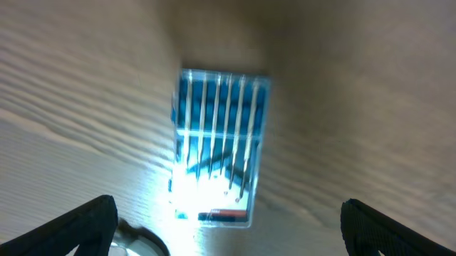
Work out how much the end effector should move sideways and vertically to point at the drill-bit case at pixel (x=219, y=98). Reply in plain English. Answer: 0.8 cm left and 1.3 cm up.
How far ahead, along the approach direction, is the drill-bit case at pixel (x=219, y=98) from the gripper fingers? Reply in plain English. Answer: The drill-bit case at pixel (x=219, y=98) is 10.4 cm ahead.
